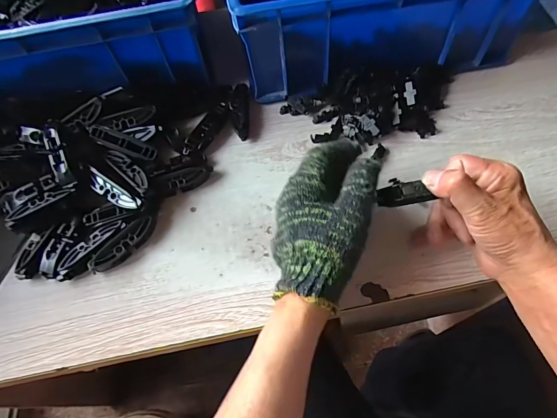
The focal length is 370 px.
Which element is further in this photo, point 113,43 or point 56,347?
point 113,43

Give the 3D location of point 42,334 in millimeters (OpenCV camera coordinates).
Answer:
(-225, 120, 369)

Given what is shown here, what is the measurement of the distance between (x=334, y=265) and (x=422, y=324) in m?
0.892

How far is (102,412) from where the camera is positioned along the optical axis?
1026 mm

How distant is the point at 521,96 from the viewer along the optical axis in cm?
44.7

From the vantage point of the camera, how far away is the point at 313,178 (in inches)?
12.38

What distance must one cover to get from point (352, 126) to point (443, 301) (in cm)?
33.6

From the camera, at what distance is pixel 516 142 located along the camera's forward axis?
16.41 inches

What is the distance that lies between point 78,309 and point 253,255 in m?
0.178

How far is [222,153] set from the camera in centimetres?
44.6

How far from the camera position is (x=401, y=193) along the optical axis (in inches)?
12.90

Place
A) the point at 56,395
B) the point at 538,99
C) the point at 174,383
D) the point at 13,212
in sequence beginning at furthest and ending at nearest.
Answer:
1. the point at 174,383
2. the point at 56,395
3. the point at 538,99
4. the point at 13,212

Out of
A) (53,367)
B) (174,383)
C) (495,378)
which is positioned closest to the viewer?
(53,367)

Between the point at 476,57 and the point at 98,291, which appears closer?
the point at 98,291

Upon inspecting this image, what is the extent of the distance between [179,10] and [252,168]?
0.170 meters

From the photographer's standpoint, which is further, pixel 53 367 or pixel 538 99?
pixel 538 99

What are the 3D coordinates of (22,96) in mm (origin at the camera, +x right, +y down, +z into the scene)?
(-273, -119, 425)

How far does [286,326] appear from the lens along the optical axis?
287 mm

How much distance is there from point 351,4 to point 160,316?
1.173 feet

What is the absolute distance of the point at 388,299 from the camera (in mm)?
352

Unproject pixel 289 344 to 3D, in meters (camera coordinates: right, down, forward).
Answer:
(0.009, 0.103, 0.279)

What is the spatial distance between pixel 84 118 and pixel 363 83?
0.320 meters

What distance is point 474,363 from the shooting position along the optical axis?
70.2cm
